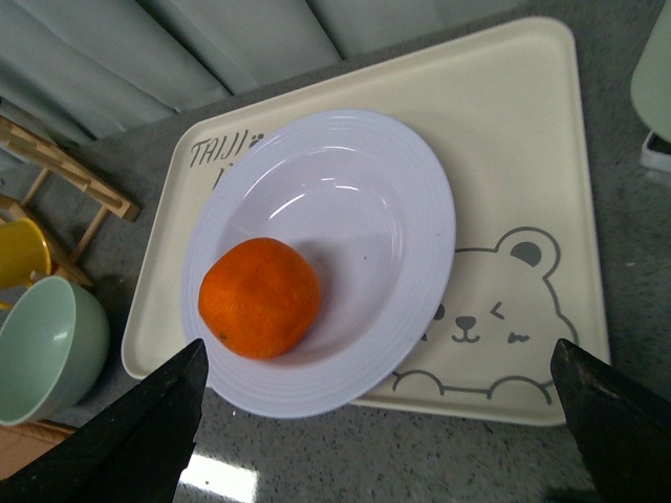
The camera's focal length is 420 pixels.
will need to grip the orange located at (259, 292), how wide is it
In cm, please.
approximately 7.3 cm
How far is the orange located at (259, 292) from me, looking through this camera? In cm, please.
approximately 24.4 cm
